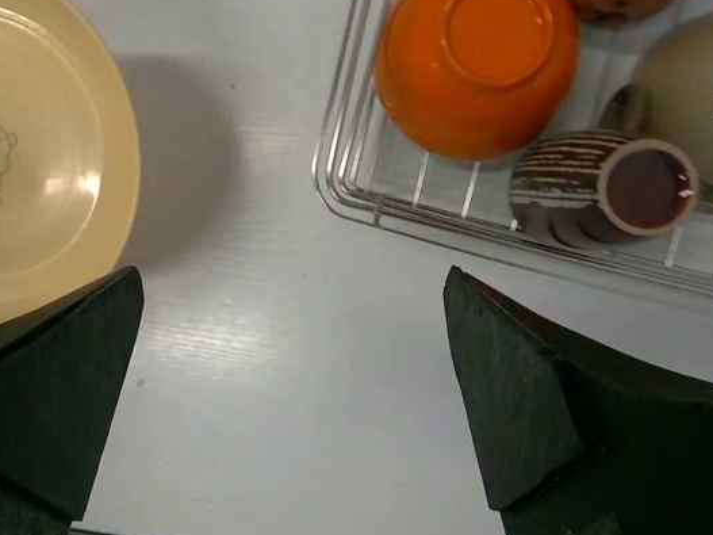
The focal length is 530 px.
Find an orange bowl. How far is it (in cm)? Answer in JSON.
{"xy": [478, 50], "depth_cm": 26.2}
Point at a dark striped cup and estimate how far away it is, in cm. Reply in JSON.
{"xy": [598, 188], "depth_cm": 22.7}
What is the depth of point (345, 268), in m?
0.351
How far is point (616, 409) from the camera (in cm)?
6.5
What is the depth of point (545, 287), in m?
0.336
